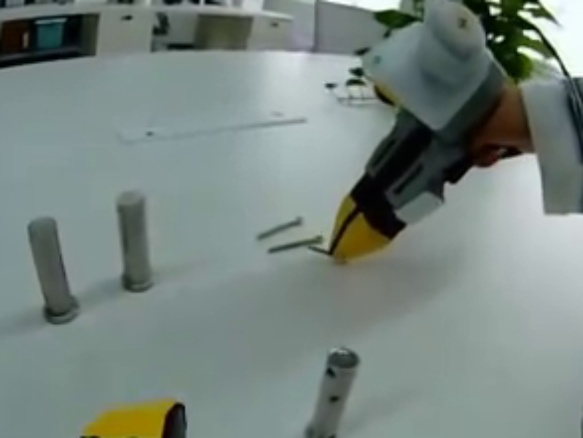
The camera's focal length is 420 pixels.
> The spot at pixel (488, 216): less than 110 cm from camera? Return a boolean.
true
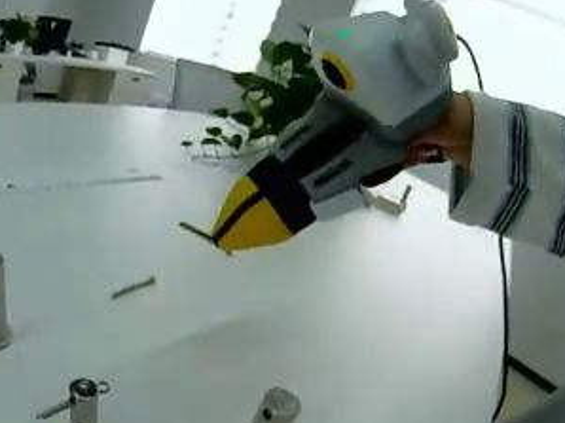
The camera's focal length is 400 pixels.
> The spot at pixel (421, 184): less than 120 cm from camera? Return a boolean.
false
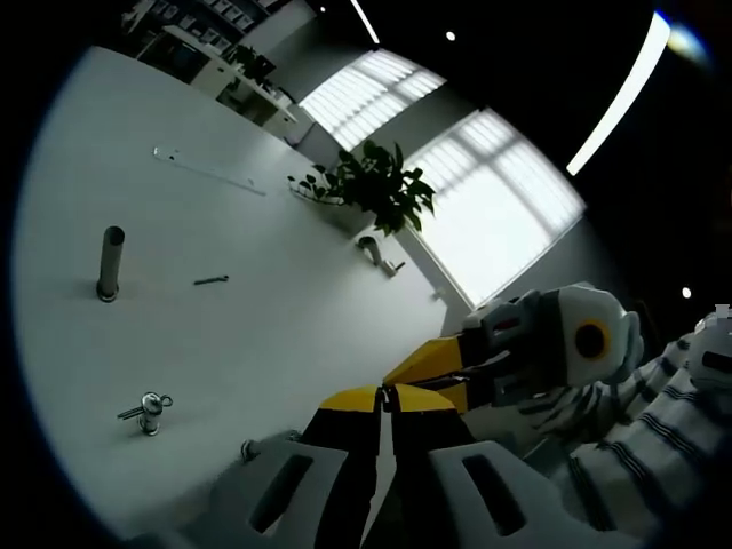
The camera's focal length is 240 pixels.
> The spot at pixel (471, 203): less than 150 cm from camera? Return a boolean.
false
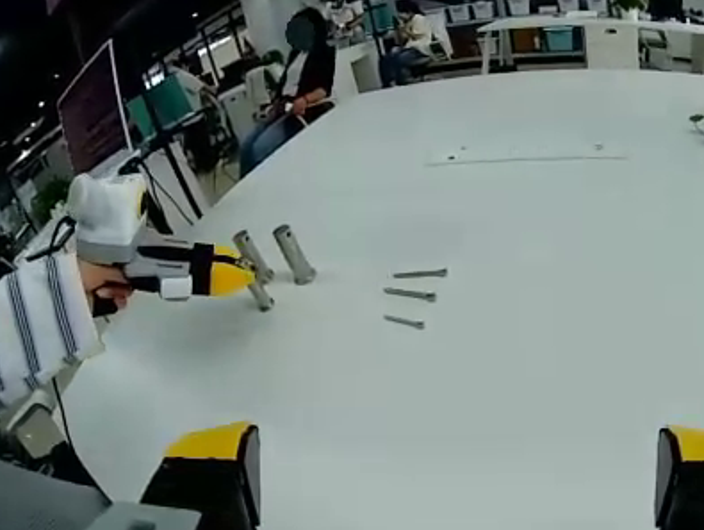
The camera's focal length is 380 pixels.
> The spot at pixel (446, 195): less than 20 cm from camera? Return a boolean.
false
